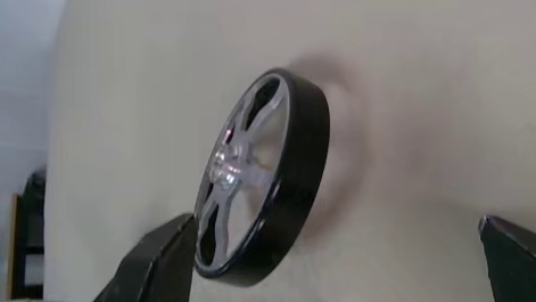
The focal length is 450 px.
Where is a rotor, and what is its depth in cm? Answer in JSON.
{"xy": [262, 174], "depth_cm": 13.8}
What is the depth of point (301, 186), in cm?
12.7
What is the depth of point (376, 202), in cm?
13.3
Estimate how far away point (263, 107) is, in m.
0.151
